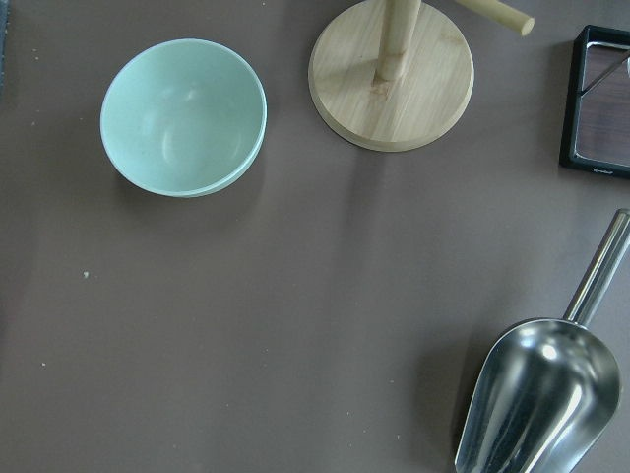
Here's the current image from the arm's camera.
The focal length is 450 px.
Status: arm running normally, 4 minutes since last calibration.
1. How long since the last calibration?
It has been 4 minutes since the last calibration.
2. which one is more distant the metal scoop at [541, 394] or the green bowl at [184, 116]
the green bowl
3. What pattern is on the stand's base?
Light wood grain
4. Give the depth of point [176, 443] relative to the camera. Answer in centimetres. A rough figure will do.
37 centimeters
5. Distance from camera to point [454, 198]: does it exceed 80 centimeters? (Y/N)
N
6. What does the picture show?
A pale green bowl, a round-based wooden stand, a shiny metal scoop and part of a black-framed object sit on a dark grey-brown surface.
7. Report the depth value at point [41, 155]. Answer in centimetres. A rough figure will do.
42 centimeters
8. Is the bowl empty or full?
Empty
